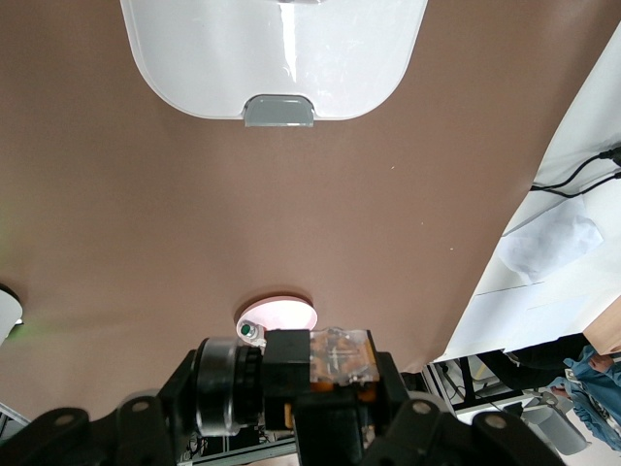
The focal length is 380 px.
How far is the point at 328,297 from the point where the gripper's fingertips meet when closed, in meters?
0.68

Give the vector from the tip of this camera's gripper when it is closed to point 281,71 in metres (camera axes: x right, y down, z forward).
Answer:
(-0.017, -0.202, 0.153)

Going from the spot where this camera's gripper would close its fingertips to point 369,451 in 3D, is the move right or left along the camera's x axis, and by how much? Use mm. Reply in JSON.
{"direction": "right", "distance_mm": 23}

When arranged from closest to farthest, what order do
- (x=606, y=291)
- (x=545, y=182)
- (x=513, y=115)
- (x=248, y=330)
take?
1. (x=513, y=115)
2. (x=545, y=182)
3. (x=248, y=330)
4. (x=606, y=291)

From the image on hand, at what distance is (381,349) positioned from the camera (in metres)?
1.08

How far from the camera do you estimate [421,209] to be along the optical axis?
2.287 ft

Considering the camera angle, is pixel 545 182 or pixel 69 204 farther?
pixel 545 182

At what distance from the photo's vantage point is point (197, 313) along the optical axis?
30.60 inches

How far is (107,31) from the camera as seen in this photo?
39.8cm

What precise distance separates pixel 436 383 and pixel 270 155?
948mm

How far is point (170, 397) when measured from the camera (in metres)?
0.12

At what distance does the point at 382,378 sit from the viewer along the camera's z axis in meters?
0.13

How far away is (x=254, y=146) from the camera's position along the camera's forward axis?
1.746 feet

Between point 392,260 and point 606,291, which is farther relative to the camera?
point 606,291

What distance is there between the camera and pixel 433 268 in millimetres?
841

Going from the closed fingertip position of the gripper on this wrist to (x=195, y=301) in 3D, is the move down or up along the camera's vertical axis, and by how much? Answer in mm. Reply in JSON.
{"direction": "down", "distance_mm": 66}

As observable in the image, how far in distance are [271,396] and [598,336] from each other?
153.2cm

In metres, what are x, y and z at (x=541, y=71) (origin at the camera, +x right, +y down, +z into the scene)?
(0.332, -0.241, 0.542)

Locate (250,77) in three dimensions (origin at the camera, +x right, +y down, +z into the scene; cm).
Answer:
(-5.3, -13.4, 31.5)

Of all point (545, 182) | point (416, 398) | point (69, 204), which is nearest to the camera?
point (416, 398)

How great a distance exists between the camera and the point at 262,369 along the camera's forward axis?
5.00 inches

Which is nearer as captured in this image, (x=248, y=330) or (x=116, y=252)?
(x=116, y=252)

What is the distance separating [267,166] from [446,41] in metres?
0.29

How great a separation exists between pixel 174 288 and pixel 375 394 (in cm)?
64.8

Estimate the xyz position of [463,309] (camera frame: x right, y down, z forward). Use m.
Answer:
(0.404, 0.194, 1.011)

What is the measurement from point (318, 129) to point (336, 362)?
0.45 metres

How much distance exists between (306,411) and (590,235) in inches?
39.18
